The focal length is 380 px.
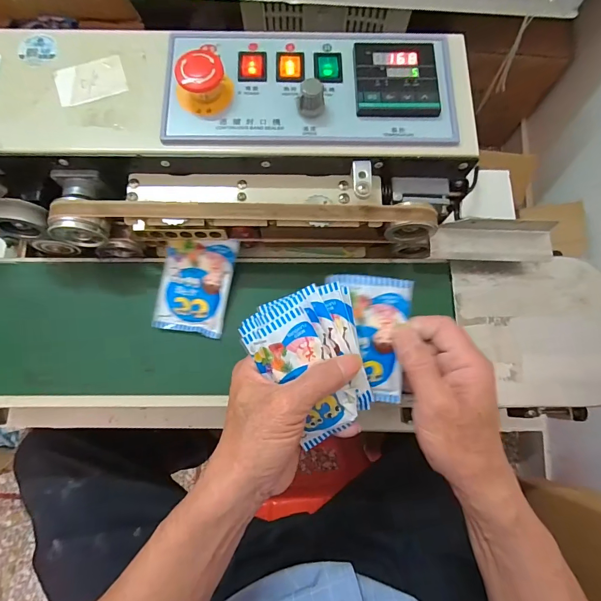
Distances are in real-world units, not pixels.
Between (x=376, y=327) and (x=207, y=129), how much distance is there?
0.719 feet

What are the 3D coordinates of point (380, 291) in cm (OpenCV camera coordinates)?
(6.4, -0.7, 30.3)

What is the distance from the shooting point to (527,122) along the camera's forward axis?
1.321 m

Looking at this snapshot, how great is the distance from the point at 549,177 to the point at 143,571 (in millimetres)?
1425

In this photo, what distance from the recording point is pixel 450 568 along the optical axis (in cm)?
41.2

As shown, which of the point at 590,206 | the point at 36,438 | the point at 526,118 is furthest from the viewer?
the point at 526,118

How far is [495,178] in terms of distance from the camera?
2.007ft

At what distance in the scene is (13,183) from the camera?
347 millimetres

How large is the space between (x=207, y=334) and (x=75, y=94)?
0.244 m

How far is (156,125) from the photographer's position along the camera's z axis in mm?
323

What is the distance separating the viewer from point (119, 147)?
31.9 centimetres

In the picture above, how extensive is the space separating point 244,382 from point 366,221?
0.175 metres

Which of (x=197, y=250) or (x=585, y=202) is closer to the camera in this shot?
(x=197, y=250)

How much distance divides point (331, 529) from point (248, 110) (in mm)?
486

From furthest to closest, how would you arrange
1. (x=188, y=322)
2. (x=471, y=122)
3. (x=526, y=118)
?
1. (x=526, y=118)
2. (x=188, y=322)
3. (x=471, y=122)

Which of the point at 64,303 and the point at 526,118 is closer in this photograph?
the point at 64,303

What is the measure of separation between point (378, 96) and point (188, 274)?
23.9 cm

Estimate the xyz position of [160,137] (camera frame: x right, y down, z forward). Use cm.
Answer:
(-11.8, -13.7, 31.9)

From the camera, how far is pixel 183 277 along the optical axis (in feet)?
1.251

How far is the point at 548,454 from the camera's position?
1.074m

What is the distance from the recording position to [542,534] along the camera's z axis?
26.6 centimetres

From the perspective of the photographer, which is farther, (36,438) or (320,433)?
(36,438)

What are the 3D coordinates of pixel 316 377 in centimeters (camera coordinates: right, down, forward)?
(1.1, 5.5, 27.0)
